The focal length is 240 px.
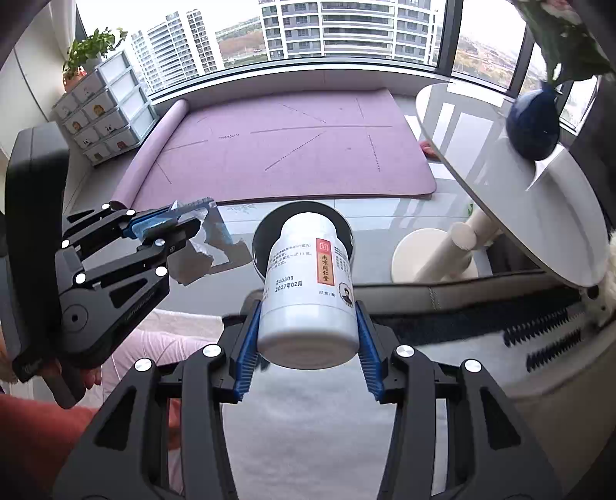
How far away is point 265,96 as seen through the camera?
136.8 cm

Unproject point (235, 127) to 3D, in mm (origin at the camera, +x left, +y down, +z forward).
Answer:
(420, -700, 1205)

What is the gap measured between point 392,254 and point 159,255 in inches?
29.45

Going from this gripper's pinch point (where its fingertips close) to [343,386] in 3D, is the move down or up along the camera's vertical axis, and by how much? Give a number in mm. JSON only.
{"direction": "down", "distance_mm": 114}

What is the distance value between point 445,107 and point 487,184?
181mm

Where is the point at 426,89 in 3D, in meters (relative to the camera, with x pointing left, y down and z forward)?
(-0.223, -0.297, 0.330)

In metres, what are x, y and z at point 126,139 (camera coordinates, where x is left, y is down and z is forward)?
(1.272, -0.766, 1.168)

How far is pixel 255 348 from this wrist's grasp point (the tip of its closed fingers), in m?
0.043

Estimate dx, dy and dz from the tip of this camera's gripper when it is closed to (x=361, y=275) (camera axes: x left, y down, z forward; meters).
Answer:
(-0.172, 0.052, 0.619)

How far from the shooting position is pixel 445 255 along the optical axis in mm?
506

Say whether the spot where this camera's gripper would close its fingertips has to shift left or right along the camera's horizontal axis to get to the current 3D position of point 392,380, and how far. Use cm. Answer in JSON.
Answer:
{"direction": "right", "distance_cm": 2.7}

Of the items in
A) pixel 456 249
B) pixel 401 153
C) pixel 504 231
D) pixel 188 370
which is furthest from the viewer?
pixel 401 153

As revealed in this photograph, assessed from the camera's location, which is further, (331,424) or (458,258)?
(458,258)

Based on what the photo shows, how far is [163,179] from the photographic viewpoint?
41.83 inches

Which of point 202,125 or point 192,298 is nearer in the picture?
point 192,298

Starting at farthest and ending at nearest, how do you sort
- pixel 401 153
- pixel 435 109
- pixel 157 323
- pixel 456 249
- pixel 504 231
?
pixel 401 153 > pixel 157 323 > pixel 456 249 > pixel 435 109 > pixel 504 231

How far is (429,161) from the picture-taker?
0.977 m

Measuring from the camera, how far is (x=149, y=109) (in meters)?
1.268

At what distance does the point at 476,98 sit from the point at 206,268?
1.861ft

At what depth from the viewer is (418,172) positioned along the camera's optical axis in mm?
923

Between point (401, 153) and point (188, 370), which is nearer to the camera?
point (188, 370)

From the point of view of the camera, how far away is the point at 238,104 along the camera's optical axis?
1.353 metres

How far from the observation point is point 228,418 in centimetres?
22.3

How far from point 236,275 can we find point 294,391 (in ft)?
1.976

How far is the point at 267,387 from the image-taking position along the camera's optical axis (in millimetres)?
233

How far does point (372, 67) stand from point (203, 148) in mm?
1212

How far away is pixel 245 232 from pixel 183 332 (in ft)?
1.412
